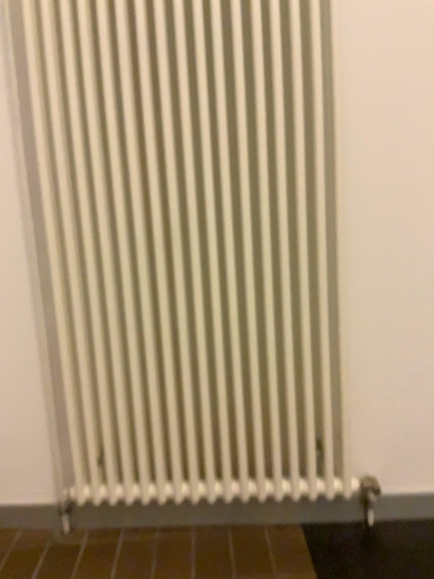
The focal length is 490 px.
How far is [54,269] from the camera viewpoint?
53.7 inches

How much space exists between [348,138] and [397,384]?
69cm

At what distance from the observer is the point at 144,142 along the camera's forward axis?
4.04ft

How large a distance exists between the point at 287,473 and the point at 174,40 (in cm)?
116

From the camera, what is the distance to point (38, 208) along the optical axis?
4.47 feet

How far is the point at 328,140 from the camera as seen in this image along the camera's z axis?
1.25 metres

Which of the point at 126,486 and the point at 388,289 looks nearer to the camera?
the point at 388,289

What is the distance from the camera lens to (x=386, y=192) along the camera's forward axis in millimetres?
1299

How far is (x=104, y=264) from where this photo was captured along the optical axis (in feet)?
4.33

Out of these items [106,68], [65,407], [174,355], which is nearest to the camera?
[106,68]

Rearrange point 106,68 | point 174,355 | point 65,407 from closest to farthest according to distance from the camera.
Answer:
point 106,68 < point 174,355 < point 65,407

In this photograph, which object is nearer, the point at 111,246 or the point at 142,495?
the point at 111,246

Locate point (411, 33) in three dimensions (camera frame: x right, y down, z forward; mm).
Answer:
(491, -626, 1235)

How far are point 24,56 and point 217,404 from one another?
107cm

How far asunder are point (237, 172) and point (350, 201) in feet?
1.04

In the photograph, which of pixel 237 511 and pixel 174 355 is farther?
pixel 237 511

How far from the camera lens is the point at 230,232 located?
4.29 feet

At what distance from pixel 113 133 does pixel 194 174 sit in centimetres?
23

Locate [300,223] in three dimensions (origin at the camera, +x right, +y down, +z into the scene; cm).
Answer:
(22, -16, 130)

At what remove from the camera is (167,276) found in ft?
4.36

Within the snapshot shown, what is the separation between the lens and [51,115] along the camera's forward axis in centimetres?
125

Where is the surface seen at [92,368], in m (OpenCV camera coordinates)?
(-0.34, 0.23, 1.34)

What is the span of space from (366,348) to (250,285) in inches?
15.3
